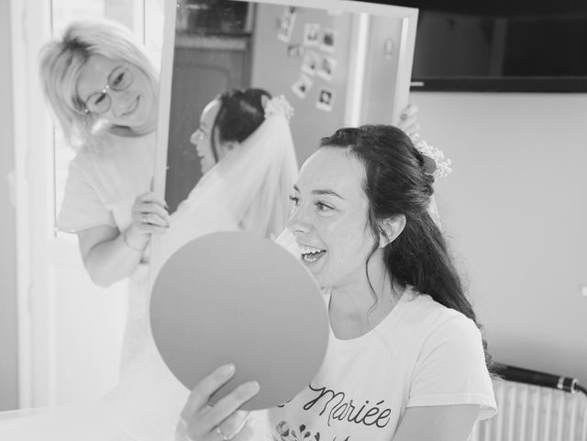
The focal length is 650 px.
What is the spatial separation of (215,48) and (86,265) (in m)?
0.72

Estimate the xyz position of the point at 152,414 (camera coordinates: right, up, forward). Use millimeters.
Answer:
(-340, -468, 1571)

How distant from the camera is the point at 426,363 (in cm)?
109

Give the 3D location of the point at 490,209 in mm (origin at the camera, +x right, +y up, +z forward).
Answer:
(667, 36, 2207)

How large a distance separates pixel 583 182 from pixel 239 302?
159cm

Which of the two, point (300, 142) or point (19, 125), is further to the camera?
point (19, 125)

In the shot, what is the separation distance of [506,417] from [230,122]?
129cm

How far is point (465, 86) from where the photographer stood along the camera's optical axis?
2.07 meters

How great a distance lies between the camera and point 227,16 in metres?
1.57

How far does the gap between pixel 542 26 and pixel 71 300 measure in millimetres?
2196

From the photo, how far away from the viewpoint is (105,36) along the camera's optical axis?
1889 mm

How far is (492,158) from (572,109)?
0.95 feet

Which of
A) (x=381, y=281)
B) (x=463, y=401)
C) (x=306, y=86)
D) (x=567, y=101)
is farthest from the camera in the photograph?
(x=567, y=101)

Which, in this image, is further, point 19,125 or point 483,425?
point 19,125

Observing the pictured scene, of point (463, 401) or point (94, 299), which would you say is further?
point (94, 299)

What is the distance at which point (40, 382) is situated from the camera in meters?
2.98

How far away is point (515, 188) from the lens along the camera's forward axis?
2160 millimetres

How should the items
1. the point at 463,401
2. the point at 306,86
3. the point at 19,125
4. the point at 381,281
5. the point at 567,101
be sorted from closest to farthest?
the point at 463,401 < the point at 381,281 < the point at 306,86 < the point at 567,101 < the point at 19,125

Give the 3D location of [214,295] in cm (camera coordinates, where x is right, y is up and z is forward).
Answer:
(-10, -10, 83)

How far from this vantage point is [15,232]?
9.39 ft

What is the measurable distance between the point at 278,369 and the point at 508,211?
1.54 metres

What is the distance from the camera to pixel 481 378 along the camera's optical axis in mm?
1055

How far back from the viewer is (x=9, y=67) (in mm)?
2773
